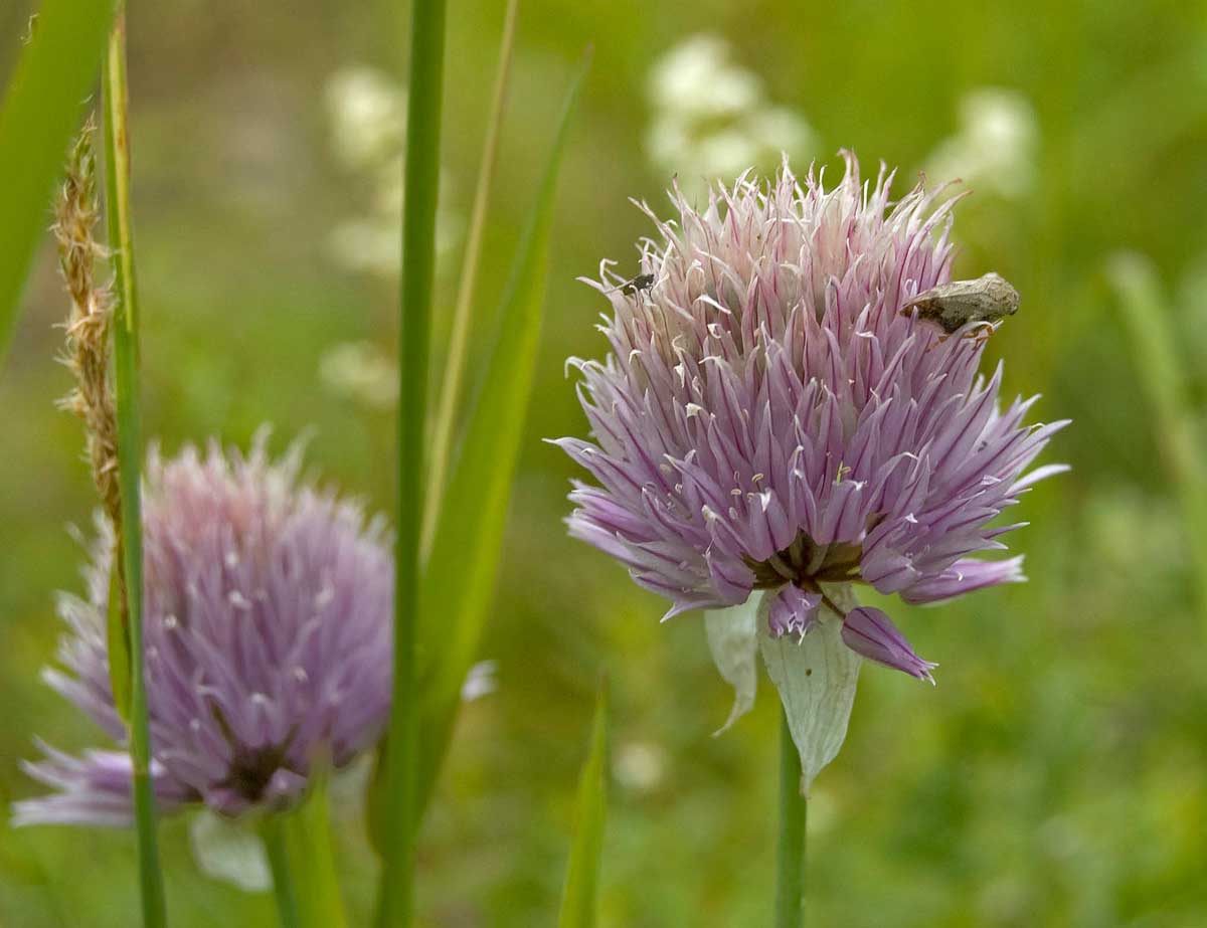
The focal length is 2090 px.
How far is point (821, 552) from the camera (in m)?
0.146
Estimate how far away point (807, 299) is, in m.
0.144
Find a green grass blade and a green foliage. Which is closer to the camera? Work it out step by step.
Green grass blade: at (132, 459), depth ≈ 14.1 cm
Green foliage: at (485, 478), depth ≈ 16.5 cm
Depths: 14.1 < 16.5
Answer: green grass blade
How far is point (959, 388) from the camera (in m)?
0.146
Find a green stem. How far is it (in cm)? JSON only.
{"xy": [790, 837], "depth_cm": 13.9}
